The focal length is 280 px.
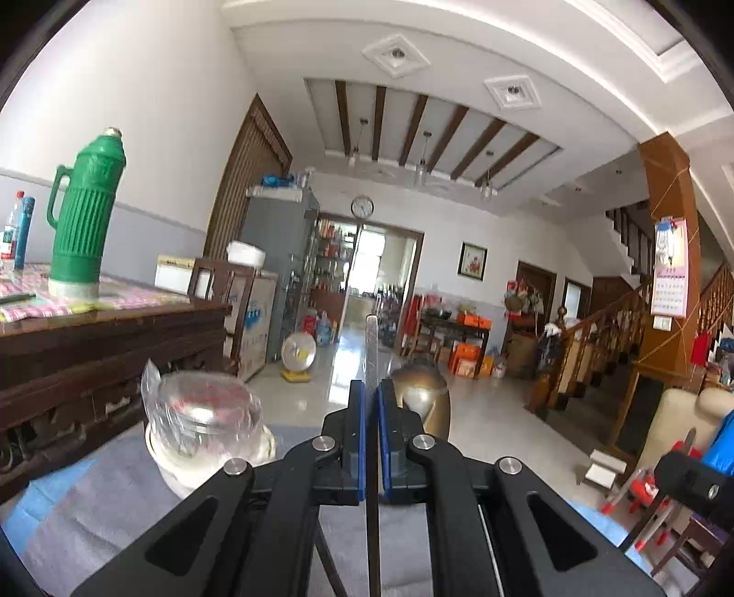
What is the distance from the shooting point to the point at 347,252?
4.509 meters

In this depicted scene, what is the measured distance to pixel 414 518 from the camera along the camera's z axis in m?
0.348

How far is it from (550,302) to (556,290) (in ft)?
0.889

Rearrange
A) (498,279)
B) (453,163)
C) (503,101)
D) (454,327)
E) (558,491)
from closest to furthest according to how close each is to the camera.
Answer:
(558,491), (503,101), (453,163), (454,327), (498,279)

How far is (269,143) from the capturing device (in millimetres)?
2644

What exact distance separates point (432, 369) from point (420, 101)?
2.680 metres

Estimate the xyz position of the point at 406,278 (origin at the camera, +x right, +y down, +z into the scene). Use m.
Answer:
(0.686, -0.608, 4.610)

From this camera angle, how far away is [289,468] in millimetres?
82

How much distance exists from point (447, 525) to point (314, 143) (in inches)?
159.03

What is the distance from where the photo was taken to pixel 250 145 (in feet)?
7.479

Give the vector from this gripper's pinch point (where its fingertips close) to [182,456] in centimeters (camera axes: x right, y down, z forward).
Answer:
(-21.9, 13.5, 12.4)

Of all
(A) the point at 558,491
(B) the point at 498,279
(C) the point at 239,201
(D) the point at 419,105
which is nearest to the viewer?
(A) the point at 558,491

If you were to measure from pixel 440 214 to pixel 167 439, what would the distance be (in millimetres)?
4750

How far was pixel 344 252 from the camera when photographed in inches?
177.54

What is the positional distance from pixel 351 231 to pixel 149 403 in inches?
176.48

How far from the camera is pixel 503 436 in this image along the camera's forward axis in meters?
1.963

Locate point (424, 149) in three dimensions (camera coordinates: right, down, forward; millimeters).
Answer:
(750, -2089, 3068)

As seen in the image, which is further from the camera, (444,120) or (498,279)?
(498,279)

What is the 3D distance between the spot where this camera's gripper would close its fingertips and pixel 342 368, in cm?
312.6

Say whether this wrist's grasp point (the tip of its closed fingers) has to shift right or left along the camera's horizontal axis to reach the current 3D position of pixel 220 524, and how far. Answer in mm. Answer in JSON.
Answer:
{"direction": "left", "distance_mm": 40}

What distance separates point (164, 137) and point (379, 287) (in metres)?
3.996

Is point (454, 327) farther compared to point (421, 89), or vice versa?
point (454, 327)

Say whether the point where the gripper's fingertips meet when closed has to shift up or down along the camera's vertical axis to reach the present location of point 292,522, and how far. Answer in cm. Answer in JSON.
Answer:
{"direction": "down", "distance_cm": 2.2}

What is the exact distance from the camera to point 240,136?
6.645ft

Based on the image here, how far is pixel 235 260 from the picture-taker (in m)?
2.052

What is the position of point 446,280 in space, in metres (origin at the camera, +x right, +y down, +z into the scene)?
(1.341, -0.567, 4.491)
